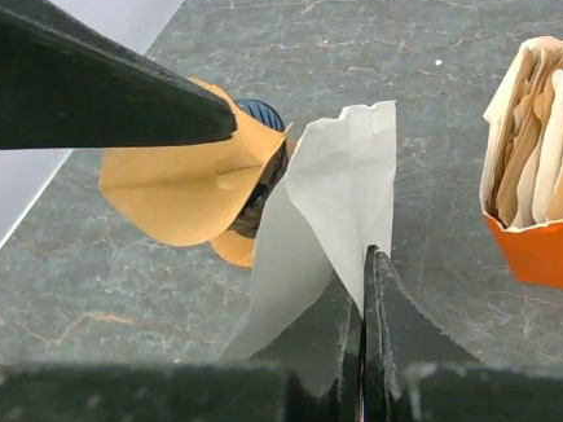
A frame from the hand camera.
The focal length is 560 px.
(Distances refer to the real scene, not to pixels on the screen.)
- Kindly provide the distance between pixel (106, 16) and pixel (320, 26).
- Roughly 0.373 meters.
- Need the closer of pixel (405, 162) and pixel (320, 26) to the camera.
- Pixel (405, 162).
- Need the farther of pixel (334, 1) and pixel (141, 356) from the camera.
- Pixel (334, 1).
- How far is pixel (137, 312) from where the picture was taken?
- Roughly 0.623 meters.
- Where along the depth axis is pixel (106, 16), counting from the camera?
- Roughly 0.885 meters.
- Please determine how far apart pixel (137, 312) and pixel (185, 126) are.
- Roughly 0.498 meters.
